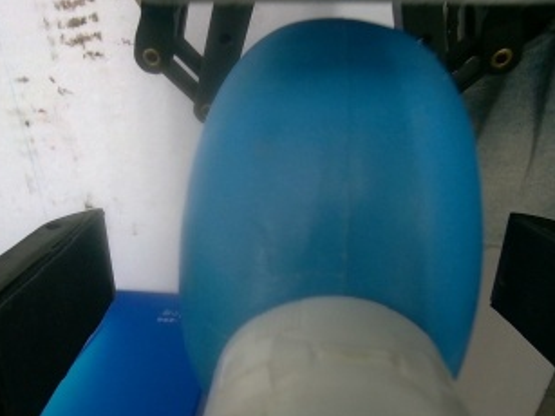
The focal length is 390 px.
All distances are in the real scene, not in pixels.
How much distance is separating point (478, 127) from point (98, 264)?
0.392 m

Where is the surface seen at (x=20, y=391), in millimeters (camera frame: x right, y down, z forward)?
(-51, 37, 75)

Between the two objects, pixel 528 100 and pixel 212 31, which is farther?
pixel 528 100

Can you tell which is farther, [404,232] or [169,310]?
[169,310]

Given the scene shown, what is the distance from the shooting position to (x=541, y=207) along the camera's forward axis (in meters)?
0.378

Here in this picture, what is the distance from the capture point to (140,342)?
0.282 meters

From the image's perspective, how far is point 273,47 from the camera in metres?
0.061

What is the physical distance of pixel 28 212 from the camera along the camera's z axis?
31.7 centimetres

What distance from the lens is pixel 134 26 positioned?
0.256 meters

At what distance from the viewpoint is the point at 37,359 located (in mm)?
80

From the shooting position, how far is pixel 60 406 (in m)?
0.230

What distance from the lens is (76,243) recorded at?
9.4cm

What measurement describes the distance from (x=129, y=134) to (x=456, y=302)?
0.277 metres

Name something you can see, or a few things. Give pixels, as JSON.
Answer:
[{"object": "white cap", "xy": [331, 364]}]

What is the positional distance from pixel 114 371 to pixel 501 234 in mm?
373

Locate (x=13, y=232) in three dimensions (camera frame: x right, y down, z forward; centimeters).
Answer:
(-22.8, 2.1, 32.5)

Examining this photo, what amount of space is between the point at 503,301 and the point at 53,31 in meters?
0.301
